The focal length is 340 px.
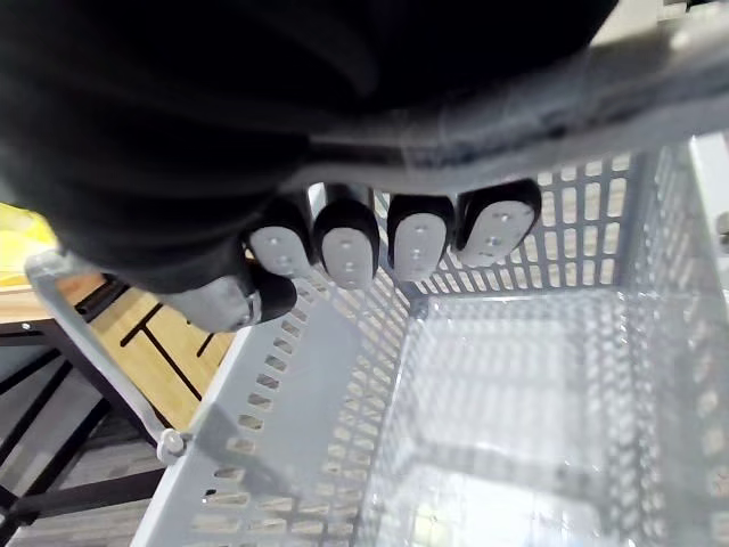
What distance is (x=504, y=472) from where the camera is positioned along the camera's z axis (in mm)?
287

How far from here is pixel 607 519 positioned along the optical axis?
0.26m

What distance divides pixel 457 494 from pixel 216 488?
0.658 feet

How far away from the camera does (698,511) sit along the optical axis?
134 mm

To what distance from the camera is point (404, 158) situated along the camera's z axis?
0.199 ft

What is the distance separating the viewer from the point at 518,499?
0.27 meters

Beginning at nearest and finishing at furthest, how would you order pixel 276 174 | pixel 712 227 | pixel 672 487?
pixel 276 174 < pixel 712 227 < pixel 672 487

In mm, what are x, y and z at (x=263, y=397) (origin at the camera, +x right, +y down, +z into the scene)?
(-59, 71, 222)

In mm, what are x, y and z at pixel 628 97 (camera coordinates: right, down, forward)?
(38, -26, 47)

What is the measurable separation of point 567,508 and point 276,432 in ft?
0.73

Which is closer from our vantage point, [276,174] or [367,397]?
[276,174]

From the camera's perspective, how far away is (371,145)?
2.37 inches

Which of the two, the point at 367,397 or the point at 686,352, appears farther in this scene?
the point at 367,397

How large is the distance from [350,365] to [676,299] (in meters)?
0.22

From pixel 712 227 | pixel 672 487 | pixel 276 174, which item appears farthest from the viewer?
pixel 672 487

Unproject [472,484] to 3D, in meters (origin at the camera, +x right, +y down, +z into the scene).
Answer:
(0.098, 0.167, 0.290)

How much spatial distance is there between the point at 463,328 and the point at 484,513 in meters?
0.16

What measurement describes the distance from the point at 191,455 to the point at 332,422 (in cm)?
12.5

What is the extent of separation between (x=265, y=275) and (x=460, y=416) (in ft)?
0.92

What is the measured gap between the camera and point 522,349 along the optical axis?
32.5cm

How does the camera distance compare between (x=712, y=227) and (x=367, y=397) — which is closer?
(x=712, y=227)

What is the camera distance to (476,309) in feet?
1.19

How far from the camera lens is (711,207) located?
0.12 metres
